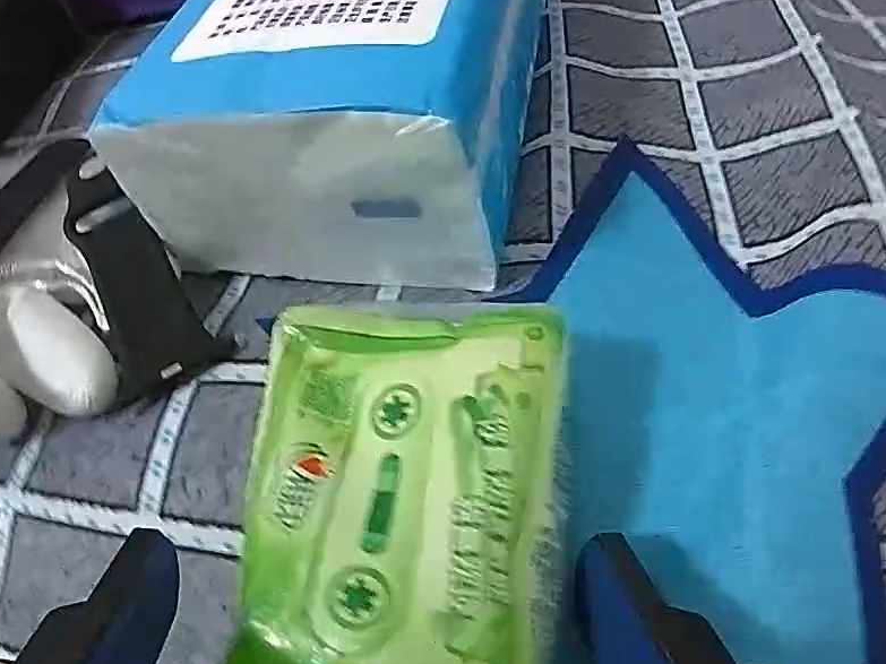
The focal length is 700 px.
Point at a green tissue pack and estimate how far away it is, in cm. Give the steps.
Pixel: (403, 518)
Endpoints: (245, 486), (559, 531)
Size in pixels = √((559 - 245)² + (531 - 486)²) = 317 px
Actual size ≈ 5.2 cm
Depth = focal length × actual size / size in pixels = 700 × 5.2 / 317 = 11.5 cm
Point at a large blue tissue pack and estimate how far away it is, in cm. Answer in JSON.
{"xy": [351, 68], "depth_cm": 13.1}
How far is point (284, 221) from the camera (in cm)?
15.8
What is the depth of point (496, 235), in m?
0.153
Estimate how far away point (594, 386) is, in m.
0.139
